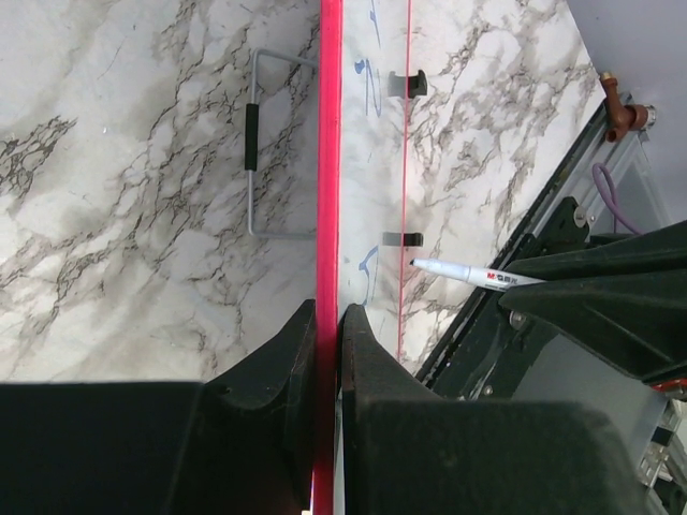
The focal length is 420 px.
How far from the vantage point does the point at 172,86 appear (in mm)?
310

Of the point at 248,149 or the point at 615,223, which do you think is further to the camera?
the point at 615,223

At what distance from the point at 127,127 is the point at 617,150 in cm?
65.8

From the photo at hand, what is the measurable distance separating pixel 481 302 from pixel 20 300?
442mm

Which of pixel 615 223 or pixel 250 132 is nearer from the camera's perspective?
pixel 250 132

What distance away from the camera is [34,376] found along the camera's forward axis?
279 mm

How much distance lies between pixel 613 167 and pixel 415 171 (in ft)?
1.25

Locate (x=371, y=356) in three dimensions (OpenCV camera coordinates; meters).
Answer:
(0.006, 0.022, 0.099)

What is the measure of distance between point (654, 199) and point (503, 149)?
0.38 meters

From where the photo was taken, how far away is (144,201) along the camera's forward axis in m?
0.31

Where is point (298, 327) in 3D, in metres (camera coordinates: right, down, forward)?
(-0.013, 0.018, 0.117)

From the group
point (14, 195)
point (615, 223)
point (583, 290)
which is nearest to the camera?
point (583, 290)

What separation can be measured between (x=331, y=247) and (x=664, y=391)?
0.617ft

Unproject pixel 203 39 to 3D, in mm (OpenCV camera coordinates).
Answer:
(-110, -171, 319)

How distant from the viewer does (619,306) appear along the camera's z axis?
0.18 m

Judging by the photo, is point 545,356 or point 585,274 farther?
point 545,356

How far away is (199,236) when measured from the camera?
1.077ft

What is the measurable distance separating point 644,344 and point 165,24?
363 millimetres

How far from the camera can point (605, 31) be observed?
0.58 metres

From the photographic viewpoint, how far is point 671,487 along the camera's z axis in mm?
764

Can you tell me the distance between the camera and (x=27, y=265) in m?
0.27

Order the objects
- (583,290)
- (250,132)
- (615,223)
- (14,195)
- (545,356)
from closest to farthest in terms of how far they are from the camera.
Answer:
(583,290), (14,195), (250,132), (545,356), (615,223)

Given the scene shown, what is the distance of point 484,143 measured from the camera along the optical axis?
48.5 cm
